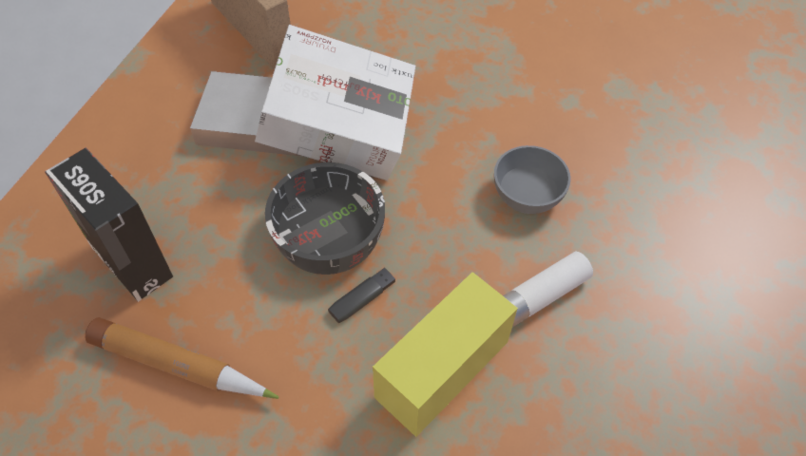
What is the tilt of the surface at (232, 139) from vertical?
0 degrees

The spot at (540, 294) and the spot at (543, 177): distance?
11 cm

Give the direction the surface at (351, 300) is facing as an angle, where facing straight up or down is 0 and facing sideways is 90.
0 degrees

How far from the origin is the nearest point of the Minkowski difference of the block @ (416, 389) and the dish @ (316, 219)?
7 cm

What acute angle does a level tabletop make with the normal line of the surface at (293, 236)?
90 degrees

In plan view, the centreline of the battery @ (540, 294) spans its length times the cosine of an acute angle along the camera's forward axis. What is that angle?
55 degrees

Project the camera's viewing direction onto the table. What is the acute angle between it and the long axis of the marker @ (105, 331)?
71 degrees

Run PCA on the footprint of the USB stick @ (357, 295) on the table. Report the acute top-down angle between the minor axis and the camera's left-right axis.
48 degrees

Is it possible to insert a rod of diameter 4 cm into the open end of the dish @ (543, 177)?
yes

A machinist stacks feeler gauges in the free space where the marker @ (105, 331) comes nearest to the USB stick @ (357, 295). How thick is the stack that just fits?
6 cm

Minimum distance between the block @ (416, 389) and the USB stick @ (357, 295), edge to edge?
5 cm

